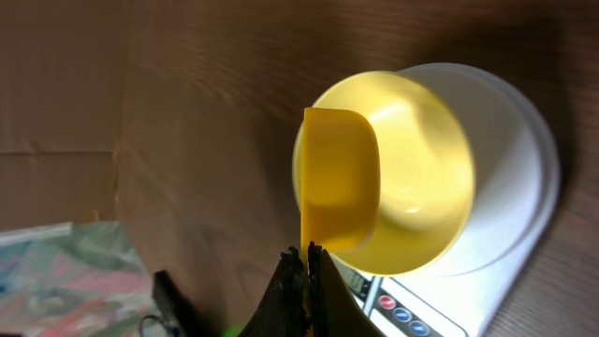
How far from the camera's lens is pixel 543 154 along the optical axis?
161 mm

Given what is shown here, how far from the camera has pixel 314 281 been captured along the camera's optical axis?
0.073 metres

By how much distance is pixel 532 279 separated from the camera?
0.192m

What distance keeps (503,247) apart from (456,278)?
42 mm

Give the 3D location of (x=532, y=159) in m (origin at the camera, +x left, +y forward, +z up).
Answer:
(-0.125, 0.159, 0.004)

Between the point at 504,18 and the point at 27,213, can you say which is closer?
the point at 504,18

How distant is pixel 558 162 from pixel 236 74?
0.355 metres

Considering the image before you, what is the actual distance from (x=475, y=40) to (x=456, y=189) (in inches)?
4.36

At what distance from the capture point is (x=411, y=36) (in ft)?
0.788

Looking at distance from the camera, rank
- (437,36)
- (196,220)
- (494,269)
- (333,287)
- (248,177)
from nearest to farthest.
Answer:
(333,287)
(494,269)
(437,36)
(248,177)
(196,220)

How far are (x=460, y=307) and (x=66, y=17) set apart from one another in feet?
2.833

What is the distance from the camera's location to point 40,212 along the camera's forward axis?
76.1cm

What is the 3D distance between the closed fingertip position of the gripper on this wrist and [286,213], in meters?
0.258

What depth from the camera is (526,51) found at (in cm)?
18.9

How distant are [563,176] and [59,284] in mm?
1135

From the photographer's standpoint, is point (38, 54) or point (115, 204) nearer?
point (38, 54)

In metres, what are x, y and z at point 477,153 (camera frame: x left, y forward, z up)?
(-0.105, 0.175, 0.008)

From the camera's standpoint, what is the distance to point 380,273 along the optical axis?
0.568 feet

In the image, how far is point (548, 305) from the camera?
187 millimetres

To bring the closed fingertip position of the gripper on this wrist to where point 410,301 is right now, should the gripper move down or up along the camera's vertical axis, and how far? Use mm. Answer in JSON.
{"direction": "down", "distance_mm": 67}

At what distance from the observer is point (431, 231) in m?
0.183

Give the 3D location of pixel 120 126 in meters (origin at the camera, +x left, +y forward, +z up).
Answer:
(0.467, 0.801, 0.106)

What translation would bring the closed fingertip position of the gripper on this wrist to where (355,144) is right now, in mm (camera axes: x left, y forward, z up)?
(-22, 16, 43)

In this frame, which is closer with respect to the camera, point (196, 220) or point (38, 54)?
point (196, 220)

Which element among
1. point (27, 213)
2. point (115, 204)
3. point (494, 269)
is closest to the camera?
point (494, 269)

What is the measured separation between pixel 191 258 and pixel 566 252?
507 millimetres

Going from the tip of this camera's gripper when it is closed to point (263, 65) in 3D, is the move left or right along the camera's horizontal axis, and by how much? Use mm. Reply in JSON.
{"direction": "left", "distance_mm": 40}
